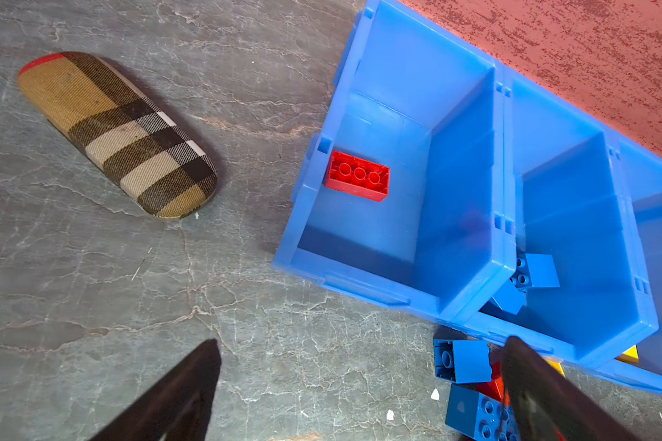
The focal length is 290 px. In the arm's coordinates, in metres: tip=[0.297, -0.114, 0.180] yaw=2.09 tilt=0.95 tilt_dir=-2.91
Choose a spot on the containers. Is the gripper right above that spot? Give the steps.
Containers: at (502, 149)
Going straight down, the gripper lands at: (287, 337)
Gap right in the image ≈ 0.156 m
Gap up in the image ≈ 0.140 m
Image right, in the arm's axes = (cos(yaw), sin(yaw)) = (cos(2.09), sin(2.09)) = (-0.496, 0.868)
Image up, in the arm's axes = (-sin(yaw), cos(yaw)) = (-0.868, -0.496)
Move = gap right × image right + gap up × image up = 0.156 × (-0.496, 0.868) + 0.140 × (-0.868, -0.496) = (-0.199, 0.066) m
New position = tip + move = (0.297, -0.114) + (-0.199, 0.066) = (0.098, -0.048) m
Length of the move = √((-0.199)² + 0.066²) = 0.210 m
Lined up (within 0.02 m)? 0.210 ≥ 0.02, so no
